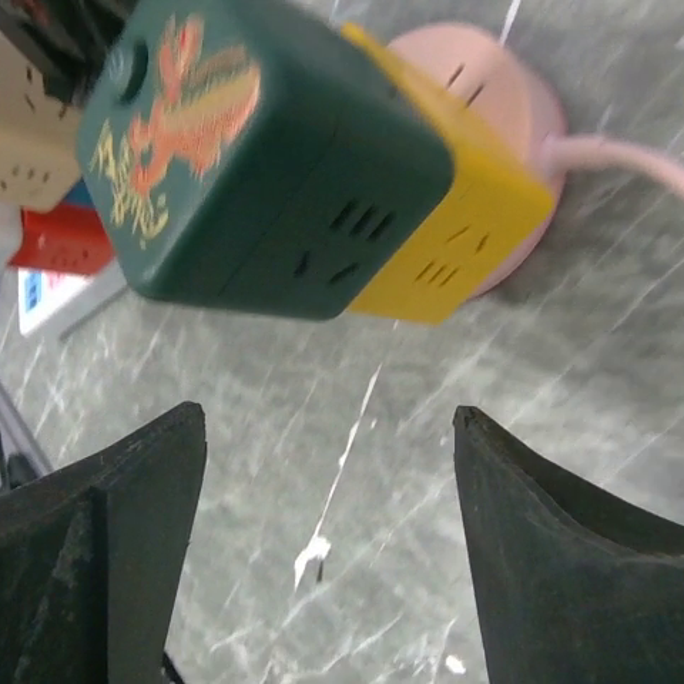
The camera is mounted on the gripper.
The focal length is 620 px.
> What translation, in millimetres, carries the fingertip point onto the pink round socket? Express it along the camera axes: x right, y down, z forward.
(42, -121, 70)
